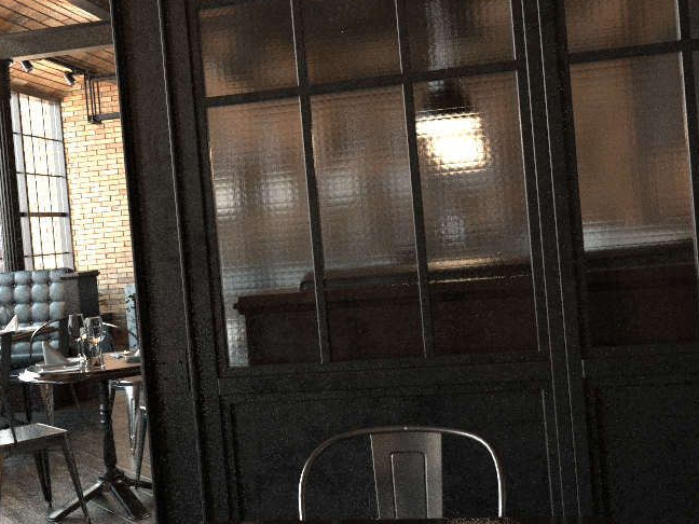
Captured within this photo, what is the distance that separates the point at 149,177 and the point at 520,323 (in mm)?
1211

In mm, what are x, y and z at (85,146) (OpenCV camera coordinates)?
(-3676, -1619, 13085)

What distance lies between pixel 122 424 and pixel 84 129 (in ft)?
22.7

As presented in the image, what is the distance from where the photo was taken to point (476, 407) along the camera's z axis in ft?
9.35

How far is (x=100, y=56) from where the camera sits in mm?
11045

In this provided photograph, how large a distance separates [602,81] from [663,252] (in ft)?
1.68

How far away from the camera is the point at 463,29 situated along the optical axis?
2.81 m

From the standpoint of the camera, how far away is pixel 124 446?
6360mm

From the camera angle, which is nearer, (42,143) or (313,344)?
(313,344)

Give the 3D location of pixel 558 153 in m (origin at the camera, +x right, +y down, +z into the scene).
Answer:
(0.59, -0.31, 2.76)

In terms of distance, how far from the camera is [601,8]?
9.03ft

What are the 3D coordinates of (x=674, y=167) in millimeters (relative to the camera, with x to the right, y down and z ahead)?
(901, -263, 2744)

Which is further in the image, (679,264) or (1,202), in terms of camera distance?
(1,202)

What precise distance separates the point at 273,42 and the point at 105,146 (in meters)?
10.7

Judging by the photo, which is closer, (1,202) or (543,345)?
(543,345)

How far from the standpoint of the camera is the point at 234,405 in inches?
116

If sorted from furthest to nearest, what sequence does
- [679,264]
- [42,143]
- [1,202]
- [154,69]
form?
[42,143] > [1,202] > [154,69] > [679,264]

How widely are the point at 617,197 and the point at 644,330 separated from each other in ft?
1.25

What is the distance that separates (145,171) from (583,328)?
139cm

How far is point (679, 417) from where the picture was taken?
2.77 metres

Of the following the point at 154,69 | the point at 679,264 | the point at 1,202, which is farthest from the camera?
the point at 1,202

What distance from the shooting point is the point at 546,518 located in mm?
1868

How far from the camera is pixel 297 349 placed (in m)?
2.92
